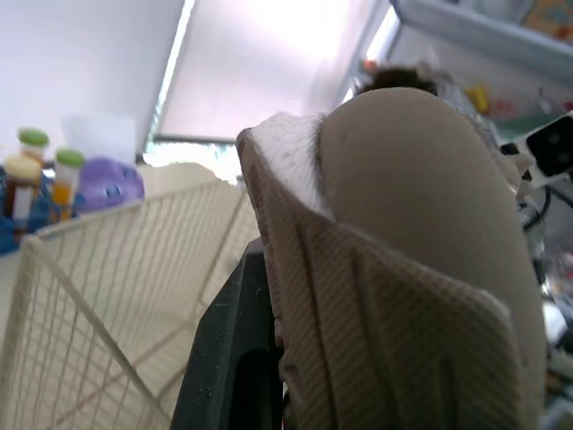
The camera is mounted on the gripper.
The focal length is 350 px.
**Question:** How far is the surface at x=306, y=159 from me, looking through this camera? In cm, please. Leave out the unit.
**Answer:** 6.6

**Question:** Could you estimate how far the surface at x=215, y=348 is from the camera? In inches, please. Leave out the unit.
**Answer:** 2.5

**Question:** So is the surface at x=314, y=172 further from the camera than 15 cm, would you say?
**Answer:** no

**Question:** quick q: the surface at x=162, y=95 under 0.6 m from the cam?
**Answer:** no

